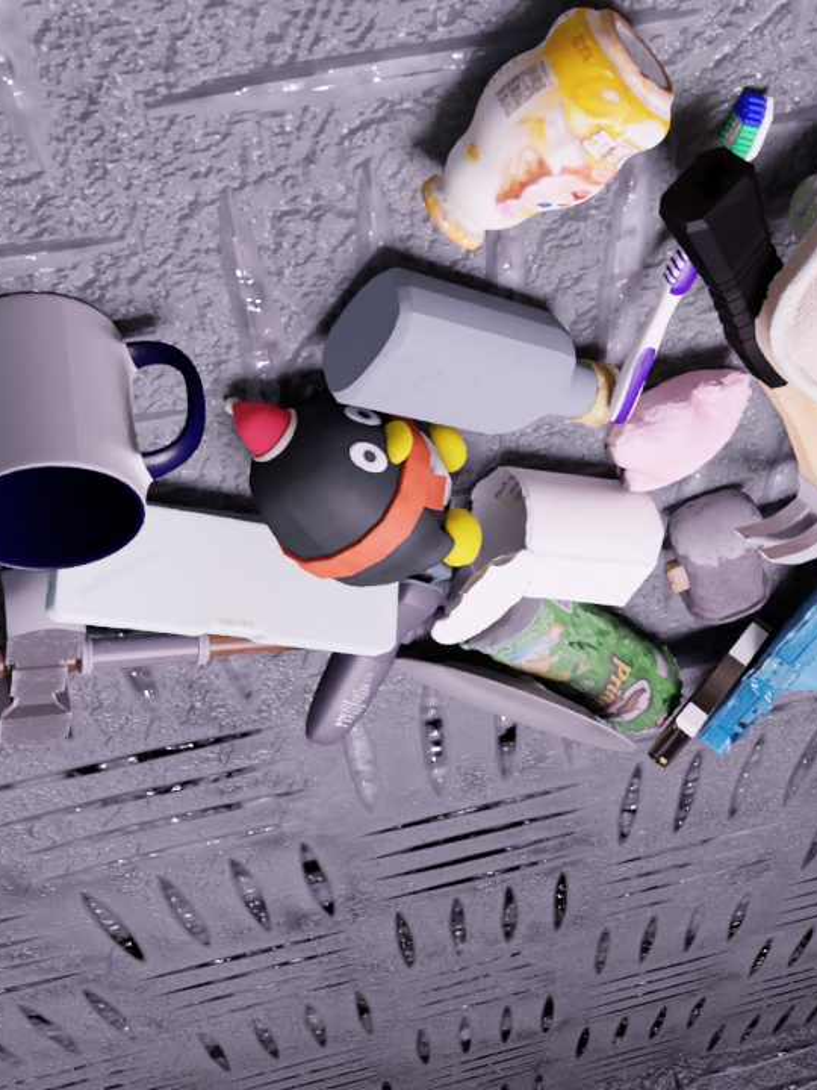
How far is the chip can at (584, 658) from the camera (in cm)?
95.6
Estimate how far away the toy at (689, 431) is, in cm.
78.0
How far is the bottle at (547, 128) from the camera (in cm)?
57.4
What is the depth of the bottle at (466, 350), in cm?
70.1
